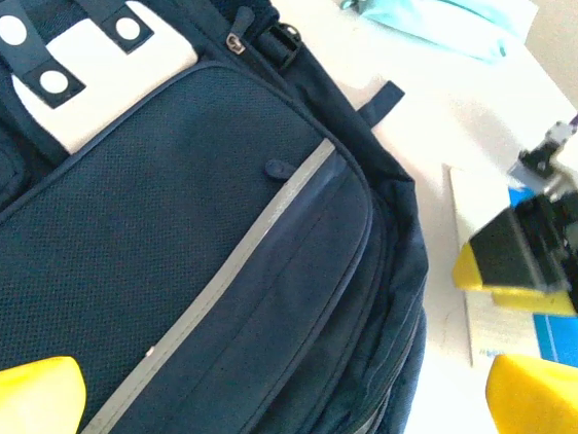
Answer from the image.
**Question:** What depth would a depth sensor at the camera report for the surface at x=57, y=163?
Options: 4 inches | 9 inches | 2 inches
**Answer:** 9 inches

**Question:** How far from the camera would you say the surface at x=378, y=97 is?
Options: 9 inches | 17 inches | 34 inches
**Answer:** 17 inches

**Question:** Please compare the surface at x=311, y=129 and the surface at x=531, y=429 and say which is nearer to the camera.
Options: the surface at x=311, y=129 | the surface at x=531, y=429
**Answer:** the surface at x=531, y=429

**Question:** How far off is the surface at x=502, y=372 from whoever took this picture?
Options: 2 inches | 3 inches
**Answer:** 3 inches

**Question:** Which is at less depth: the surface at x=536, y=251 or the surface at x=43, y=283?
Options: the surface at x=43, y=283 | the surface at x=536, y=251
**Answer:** the surface at x=43, y=283

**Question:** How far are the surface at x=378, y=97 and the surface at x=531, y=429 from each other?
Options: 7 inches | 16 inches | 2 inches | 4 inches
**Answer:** 16 inches

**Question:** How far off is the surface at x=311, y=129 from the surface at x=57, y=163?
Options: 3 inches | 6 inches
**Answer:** 6 inches

